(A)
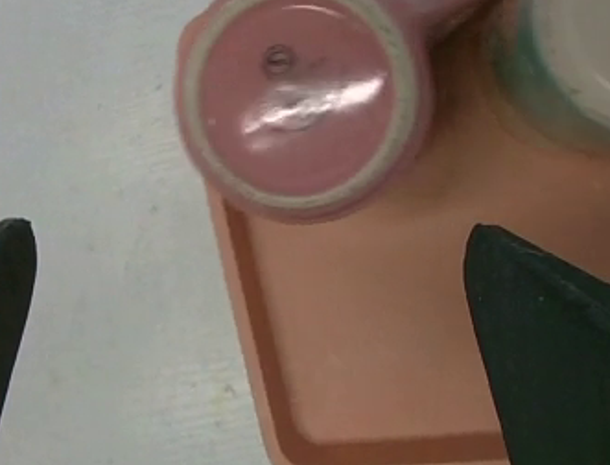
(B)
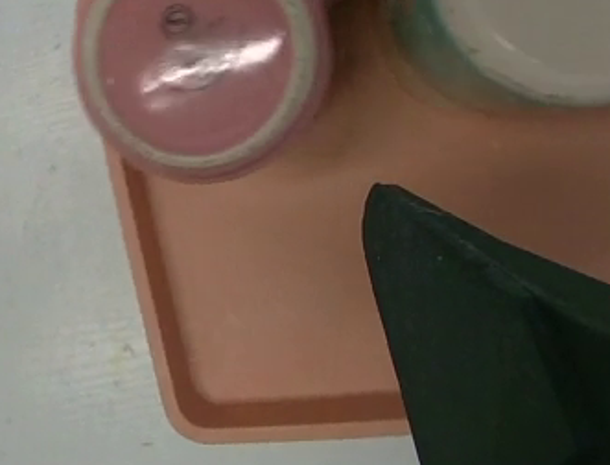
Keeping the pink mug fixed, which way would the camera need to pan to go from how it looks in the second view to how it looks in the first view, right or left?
left

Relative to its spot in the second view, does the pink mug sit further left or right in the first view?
right

